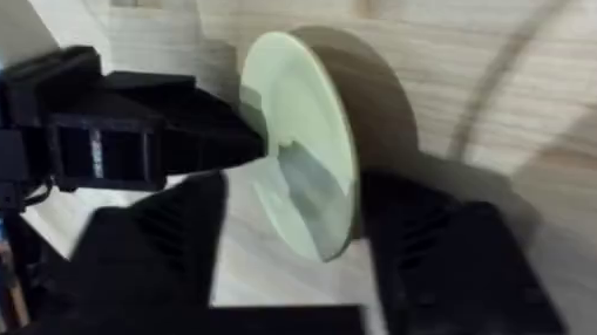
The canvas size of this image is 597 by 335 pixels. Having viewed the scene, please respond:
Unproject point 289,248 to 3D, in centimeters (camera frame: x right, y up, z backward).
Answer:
(-0.6, -5.1, -27.2)

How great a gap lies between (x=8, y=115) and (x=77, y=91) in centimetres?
3.9

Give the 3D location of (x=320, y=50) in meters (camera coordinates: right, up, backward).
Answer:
(0.011, 0.058, -0.210)

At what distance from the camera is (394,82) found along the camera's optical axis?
0.188m

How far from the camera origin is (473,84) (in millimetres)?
166

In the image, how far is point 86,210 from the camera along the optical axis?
1.682ft

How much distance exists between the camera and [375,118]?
7.88 inches

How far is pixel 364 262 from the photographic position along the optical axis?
0.233m

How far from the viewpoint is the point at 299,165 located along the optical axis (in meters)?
0.212

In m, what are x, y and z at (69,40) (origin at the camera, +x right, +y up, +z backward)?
(-0.222, 0.124, -0.406)

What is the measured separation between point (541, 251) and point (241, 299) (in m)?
0.223

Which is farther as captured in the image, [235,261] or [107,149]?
[235,261]

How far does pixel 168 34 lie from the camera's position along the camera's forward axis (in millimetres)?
292

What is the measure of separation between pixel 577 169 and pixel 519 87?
0.035 metres

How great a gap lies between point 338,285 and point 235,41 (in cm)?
15.5

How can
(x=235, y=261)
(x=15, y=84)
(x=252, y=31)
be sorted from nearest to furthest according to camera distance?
1. (x=15, y=84)
2. (x=252, y=31)
3. (x=235, y=261)

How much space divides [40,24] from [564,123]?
25.9cm

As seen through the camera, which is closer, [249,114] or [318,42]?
[318,42]

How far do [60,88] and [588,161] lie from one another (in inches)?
8.74

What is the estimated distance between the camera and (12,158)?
0.621 feet

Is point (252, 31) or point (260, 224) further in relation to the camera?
point (260, 224)

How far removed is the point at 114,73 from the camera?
0.259 meters

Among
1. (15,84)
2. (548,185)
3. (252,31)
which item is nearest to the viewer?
(548,185)
